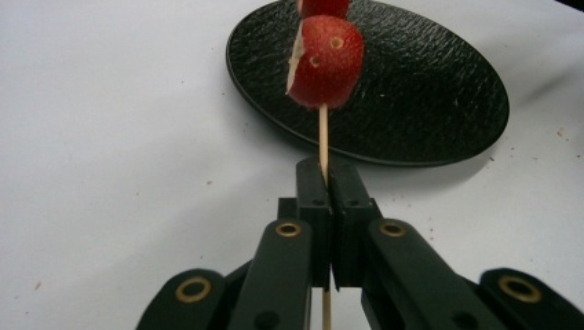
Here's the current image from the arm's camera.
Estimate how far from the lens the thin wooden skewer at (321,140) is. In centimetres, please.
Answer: 10.6 centimetres.
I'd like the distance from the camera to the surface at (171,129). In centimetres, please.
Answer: Close to 18.7 centimetres.
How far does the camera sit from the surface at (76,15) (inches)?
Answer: Its depth is about 10.1 inches.
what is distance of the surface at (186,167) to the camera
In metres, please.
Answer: Close to 0.171 metres.
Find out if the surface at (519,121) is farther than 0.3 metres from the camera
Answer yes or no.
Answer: no
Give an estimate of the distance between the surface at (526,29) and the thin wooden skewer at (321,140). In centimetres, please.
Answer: 38.8 centimetres
